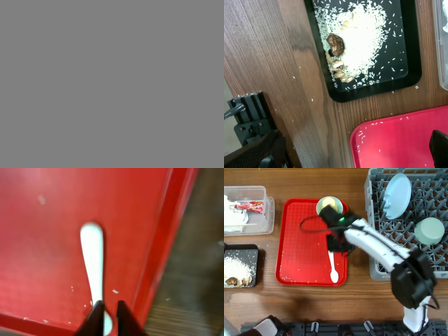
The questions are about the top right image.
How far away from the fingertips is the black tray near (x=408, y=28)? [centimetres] 28.4
